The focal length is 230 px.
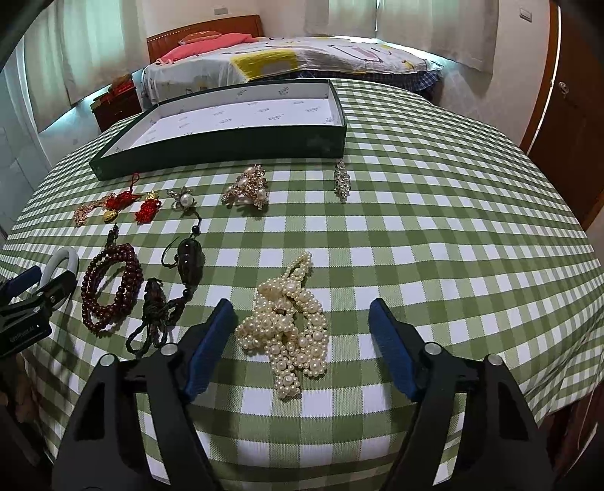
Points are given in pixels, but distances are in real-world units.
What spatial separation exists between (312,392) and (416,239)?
0.12 meters

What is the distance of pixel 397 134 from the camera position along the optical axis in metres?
0.26

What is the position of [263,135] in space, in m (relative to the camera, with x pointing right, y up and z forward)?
(-0.036, 0.100, 0.196)

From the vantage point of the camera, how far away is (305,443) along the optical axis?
0.08 meters

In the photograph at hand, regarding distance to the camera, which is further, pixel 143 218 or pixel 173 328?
pixel 143 218

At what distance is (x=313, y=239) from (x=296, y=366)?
3.27 inches

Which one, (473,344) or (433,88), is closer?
(473,344)

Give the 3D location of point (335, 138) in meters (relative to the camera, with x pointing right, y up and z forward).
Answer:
(0.031, 0.097, 0.198)

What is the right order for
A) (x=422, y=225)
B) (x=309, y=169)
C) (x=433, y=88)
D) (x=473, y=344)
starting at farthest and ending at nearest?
(x=433, y=88) > (x=309, y=169) > (x=422, y=225) > (x=473, y=344)

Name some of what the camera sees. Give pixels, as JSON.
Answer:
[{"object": "brown door", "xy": [569, 121]}]

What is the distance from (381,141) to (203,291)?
0.24 metres

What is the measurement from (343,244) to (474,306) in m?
0.10

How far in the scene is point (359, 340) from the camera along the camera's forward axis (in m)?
0.11

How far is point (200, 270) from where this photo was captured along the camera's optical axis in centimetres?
13.9

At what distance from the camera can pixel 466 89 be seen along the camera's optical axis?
3.330 ft

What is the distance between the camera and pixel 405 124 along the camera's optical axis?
28.4 cm

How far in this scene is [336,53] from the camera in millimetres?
681

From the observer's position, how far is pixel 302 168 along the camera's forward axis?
20.8cm
